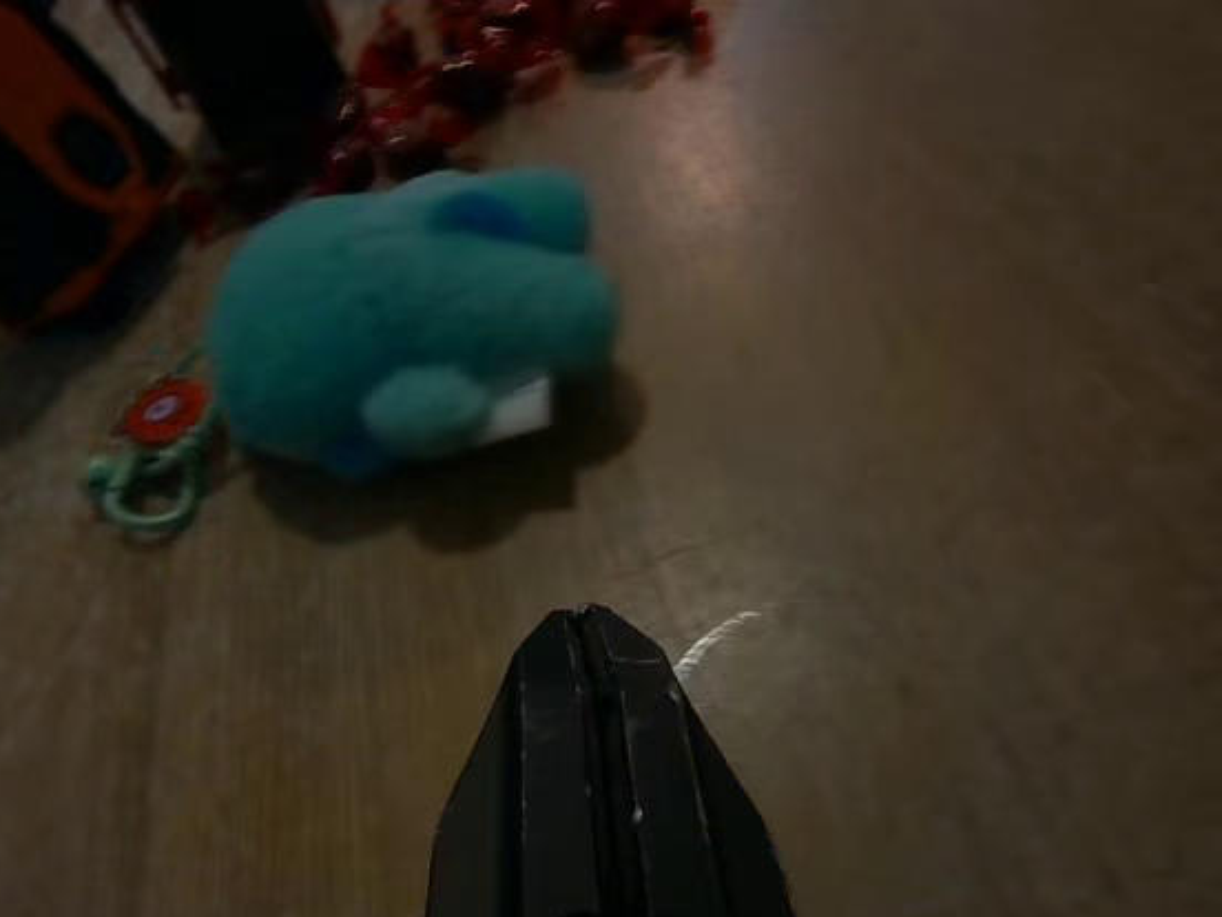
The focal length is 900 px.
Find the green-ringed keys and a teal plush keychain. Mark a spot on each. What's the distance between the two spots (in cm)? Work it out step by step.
Green-ringed keys: at (151, 455), depth ~ 22.9 cm
Teal plush keychain: at (404, 326), depth ~ 17.8 cm
Gap in the image plane ~ 7.5 cm
Depth gap = 22.9 - 17.8 = 5.1 cm
Straight-line distance = sqrt(gap in the image plane**2 + depth gap**2) = sqrt(7.5**2 + 5.1**2) = 9.1 cm
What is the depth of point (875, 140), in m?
0.215
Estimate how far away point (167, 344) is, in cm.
27.5
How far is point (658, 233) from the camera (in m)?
0.222
